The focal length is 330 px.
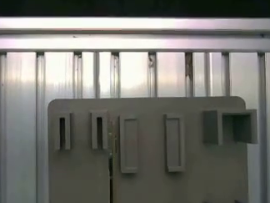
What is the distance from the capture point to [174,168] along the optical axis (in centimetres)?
33.7

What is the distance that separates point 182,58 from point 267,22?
4.03 inches

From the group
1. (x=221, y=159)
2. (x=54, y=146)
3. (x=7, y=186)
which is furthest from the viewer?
(x=221, y=159)

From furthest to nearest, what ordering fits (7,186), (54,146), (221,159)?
(221,159) > (7,186) > (54,146)

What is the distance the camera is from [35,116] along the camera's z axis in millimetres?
338

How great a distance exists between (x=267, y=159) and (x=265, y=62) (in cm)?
10.5

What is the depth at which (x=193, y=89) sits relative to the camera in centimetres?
36.4

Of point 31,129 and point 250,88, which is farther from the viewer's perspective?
point 250,88

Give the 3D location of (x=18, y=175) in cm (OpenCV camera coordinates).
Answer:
(-12.1, 7.7, 33.2)

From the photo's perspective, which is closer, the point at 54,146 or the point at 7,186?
the point at 54,146

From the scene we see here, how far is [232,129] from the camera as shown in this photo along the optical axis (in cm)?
36.1

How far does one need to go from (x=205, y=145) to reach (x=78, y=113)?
13.7cm

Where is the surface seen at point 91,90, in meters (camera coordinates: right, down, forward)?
(-0.047, -0.011, 0.348)

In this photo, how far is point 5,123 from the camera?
13.12 inches

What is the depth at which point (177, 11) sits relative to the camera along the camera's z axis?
1.22 m

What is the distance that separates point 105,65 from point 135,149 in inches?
3.70

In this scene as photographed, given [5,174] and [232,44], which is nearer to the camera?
[5,174]

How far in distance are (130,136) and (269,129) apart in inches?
6.08

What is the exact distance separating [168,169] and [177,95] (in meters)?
0.08

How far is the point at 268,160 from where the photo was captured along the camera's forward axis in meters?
0.37

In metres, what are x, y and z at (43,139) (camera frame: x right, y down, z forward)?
(-0.096, 0.040, 0.338)

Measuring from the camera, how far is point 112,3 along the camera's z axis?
118.5cm

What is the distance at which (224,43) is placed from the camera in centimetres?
37.1
